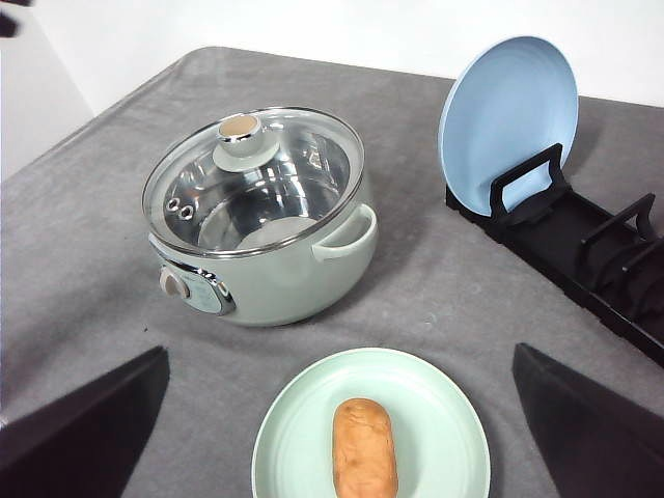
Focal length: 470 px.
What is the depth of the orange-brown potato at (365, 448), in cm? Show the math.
Real size: about 4.8 cm
Edge pixels: (333, 448), (393, 448)
Size in the image = 393 - 333 = 60 px
Distance = focal length * real size / size in the image = 470 * 4.8 / 60 = 37.6 cm
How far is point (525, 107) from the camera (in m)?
0.56
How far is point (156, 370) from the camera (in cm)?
10.0
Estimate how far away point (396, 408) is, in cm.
44.0
